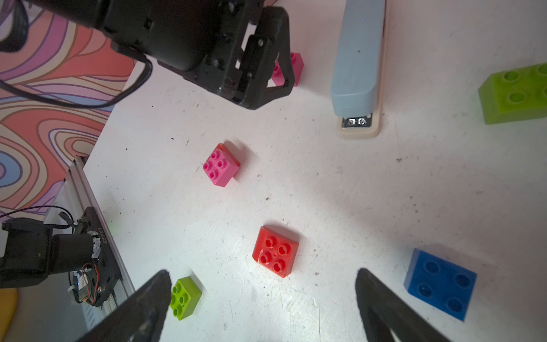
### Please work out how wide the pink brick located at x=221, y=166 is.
approximately 38 millimeters

